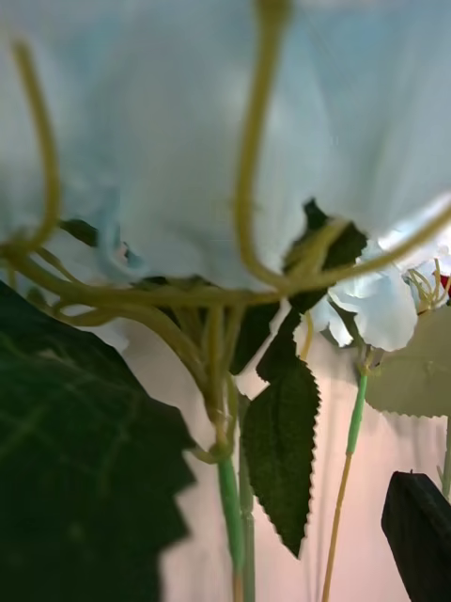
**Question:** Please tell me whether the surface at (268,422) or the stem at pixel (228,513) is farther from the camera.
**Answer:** Of the surface at (268,422) and the stem at pixel (228,513), the one farther from the camera is the stem at pixel (228,513).

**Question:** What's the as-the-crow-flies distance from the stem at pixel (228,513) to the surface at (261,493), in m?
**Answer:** Measured point to point, the stem at pixel (228,513) and the surface at (261,493) are 0.054 m apart.

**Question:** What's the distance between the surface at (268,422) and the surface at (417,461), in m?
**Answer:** The vector from the surface at (268,422) to the surface at (417,461) has a length of 0.259 m.

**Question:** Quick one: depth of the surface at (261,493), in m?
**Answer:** The surface at (261,493) appears at a camera distance of 0.108 m.

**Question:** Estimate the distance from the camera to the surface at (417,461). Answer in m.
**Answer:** The picture puts the surface at (417,461) at a depth of 0.307 m.

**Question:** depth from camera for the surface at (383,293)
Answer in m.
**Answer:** Looking through the camera, the surface at (383,293) is about 0.151 m away.

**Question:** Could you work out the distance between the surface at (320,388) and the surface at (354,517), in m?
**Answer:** The distance separating the surface at (320,388) and the surface at (354,517) is roughly 0.082 m.

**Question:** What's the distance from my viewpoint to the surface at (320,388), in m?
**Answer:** The surface at (320,388) has a depth from the camera of 0.222 m.

